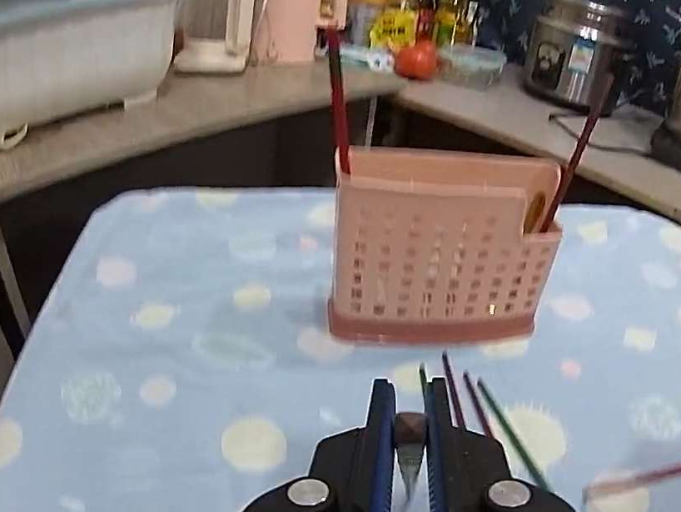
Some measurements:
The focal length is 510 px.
Prompt: How far into the scene is the tabletop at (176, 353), counting from the camera, in centimeters?
Response: 38.4

Prompt: Not the length, the width: how wide is the pink utensil holder, in centimeters?
Response: 18.3

Prompt: Range to the grey-white lidded bin, in centimeters?
Response: 50.7

